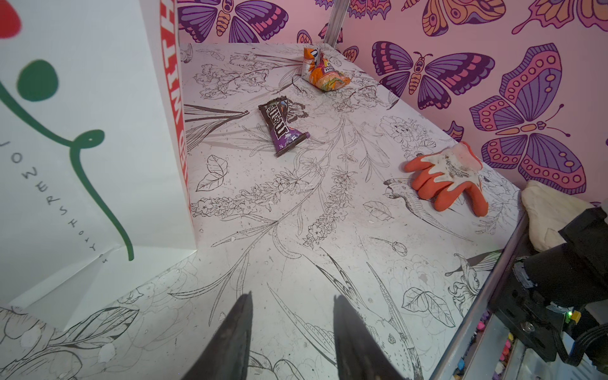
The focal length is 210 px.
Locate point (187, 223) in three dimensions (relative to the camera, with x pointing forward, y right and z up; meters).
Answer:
(0.192, -0.096, -0.031)

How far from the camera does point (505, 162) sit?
52.0cm

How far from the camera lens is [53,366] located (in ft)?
0.520

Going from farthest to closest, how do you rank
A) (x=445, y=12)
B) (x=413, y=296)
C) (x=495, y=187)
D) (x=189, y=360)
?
(x=445, y=12), (x=495, y=187), (x=413, y=296), (x=189, y=360)

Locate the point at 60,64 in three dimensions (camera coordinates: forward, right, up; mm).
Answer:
(85, -93, 46)

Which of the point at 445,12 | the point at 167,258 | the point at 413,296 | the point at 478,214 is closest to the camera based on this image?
the point at 167,258

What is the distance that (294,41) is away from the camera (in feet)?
2.311

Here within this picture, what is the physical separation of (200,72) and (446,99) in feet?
2.062

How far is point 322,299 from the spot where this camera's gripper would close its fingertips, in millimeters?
156

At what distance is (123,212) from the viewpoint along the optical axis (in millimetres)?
148

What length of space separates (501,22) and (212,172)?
26.05 inches

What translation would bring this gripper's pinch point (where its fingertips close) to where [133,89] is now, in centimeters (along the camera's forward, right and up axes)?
(0.9, -7.9, 9.5)

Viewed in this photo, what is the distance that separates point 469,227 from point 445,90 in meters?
0.393

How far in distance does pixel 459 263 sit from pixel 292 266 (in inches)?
9.85

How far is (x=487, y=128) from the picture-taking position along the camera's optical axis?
52.8 cm

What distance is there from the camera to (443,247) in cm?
31.9

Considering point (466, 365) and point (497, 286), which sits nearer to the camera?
point (466, 365)

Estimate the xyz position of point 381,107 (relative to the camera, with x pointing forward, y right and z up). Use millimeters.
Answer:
(561, 231, 195)

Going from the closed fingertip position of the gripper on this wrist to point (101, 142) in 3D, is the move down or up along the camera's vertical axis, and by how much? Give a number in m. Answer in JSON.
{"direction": "up", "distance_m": 0.072}

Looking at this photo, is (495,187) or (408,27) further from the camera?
(408,27)

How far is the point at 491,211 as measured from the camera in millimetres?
400

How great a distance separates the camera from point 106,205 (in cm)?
13.7

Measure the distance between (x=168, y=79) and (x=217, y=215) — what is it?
172 mm

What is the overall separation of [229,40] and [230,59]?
109mm

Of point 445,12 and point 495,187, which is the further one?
point 445,12

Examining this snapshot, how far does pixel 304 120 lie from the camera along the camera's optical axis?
1.434 feet

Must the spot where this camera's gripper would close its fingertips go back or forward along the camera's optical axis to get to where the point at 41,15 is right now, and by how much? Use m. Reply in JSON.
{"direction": "back", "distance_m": 0.020}
